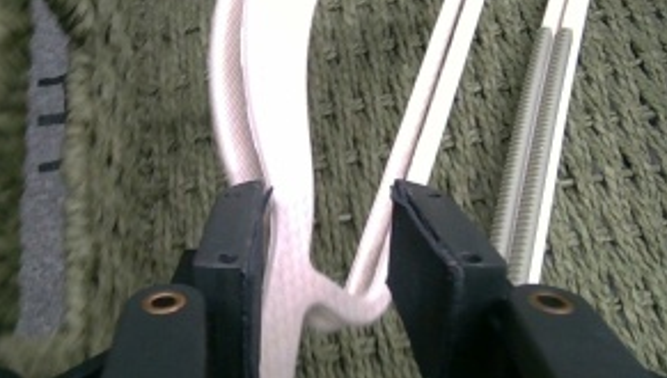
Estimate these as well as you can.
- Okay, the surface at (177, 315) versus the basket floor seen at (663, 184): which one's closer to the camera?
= surface at (177, 315)
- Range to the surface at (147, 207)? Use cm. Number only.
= 18.7
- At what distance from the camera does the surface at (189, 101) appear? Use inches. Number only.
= 8.1
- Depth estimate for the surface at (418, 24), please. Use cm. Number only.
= 22.9
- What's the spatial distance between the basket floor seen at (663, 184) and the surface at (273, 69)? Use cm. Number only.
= 17.9
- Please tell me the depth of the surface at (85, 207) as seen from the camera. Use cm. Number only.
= 12.3
